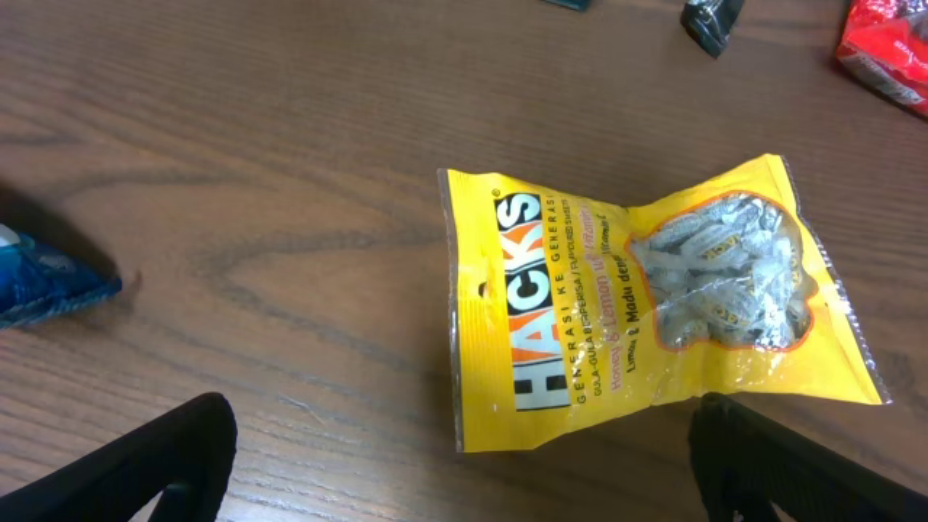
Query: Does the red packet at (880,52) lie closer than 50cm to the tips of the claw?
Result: Yep
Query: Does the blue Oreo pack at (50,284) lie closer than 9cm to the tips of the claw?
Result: Nope
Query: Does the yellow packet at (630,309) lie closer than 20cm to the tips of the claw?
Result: Yep
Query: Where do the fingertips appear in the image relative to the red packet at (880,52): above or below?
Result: Below
